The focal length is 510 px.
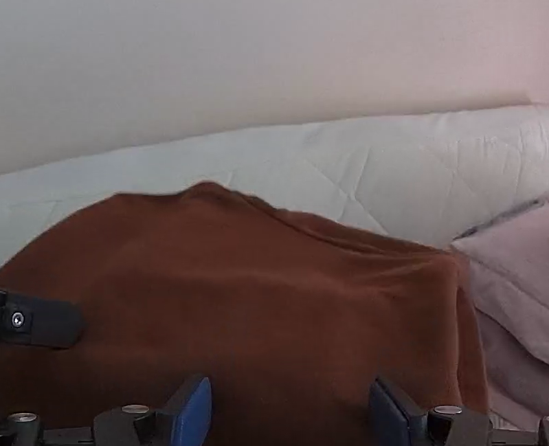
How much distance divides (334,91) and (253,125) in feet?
0.533

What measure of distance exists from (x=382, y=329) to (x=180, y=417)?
0.269 ft

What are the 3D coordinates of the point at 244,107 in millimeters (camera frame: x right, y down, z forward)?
(-46, -175, 777)

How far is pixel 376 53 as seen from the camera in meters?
0.873

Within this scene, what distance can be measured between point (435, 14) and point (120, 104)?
616 mm

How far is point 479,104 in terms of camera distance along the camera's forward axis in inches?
41.28

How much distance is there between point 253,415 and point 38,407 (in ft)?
0.282

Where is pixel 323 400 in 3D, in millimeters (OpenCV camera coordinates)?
(14, 50, 141)

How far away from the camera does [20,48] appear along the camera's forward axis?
0.585m

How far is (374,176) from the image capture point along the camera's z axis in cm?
69.9

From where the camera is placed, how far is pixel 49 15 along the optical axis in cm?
59.1

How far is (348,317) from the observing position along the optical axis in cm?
16.6

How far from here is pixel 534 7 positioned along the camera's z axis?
1.058 metres

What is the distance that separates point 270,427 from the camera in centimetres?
14.0

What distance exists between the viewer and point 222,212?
29.2 cm

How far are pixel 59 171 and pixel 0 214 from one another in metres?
0.098

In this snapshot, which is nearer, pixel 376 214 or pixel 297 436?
pixel 297 436

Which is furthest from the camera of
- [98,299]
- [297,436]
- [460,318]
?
[98,299]

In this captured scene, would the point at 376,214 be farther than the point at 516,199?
No

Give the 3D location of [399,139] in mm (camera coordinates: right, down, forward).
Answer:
(186, -126, 759)

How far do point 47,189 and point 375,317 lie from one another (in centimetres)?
46.6

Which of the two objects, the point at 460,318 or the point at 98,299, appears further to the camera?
the point at 98,299

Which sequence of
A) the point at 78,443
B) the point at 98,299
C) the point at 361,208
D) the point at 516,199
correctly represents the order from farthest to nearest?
1. the point at 516,199
2. the point at 361,208
3. the point at 98,299
4. the point at 78,443
